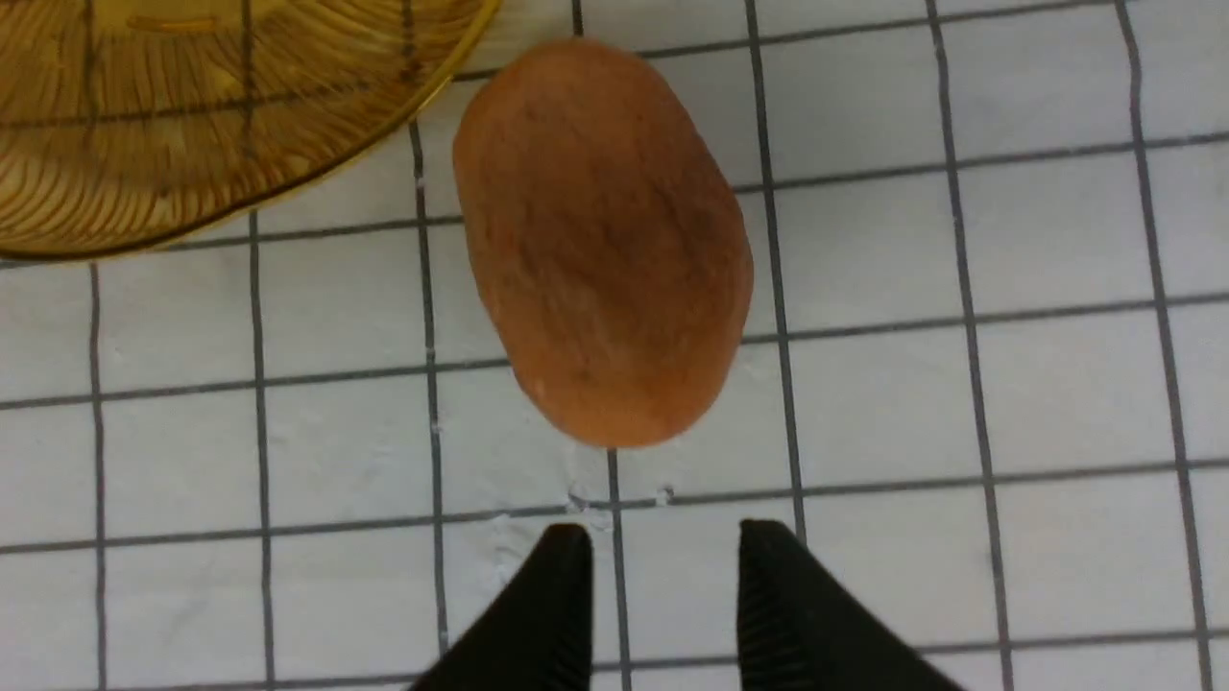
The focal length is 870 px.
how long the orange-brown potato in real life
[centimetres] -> 9.0
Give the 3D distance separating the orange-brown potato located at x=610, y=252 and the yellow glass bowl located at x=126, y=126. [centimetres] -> 16.6
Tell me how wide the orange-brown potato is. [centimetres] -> 6.1
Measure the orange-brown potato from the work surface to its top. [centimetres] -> 6.0
